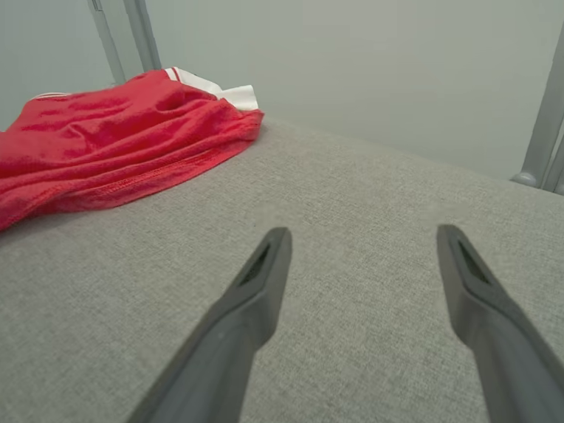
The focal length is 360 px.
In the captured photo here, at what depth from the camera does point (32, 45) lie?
90.5 centimetres

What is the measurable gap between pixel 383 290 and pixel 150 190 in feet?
0.644

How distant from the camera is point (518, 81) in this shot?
47.3 cm

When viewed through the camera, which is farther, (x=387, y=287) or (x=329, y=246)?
(x=329, y=246)

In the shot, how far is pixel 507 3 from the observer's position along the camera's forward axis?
441 millimetres

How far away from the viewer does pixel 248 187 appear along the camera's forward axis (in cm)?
29.2

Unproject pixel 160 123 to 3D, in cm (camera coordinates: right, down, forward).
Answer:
(-10.7, -7.9, 35.0)

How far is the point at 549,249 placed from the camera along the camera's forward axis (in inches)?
7.71

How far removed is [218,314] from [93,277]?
174mm

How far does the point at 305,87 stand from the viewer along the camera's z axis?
751 mm

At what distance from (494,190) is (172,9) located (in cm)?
91.4

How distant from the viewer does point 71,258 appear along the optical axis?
9.62 inches

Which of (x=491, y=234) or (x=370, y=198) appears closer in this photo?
(x=491, y=234)

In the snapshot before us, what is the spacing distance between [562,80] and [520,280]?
421 millimetres

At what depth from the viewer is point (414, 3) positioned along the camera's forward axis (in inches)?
20.72

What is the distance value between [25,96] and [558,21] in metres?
1.071

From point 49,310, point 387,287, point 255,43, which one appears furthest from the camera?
point 255,43

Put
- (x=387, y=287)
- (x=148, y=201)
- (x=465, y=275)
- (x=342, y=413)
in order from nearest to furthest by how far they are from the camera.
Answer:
1. (x=465, y=275)
2. (x=342, y=413)
3. (x=387, y=287)
4. (x=148, y=201)

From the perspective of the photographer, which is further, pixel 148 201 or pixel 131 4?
pixel 131 4

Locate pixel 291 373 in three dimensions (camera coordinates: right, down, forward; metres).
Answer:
(0.004, 0.069, 0.158)

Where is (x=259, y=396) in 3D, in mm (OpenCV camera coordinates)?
(-9, 75, 152)

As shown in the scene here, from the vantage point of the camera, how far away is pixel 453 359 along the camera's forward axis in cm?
14.9

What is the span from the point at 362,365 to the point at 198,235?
5.34 inches
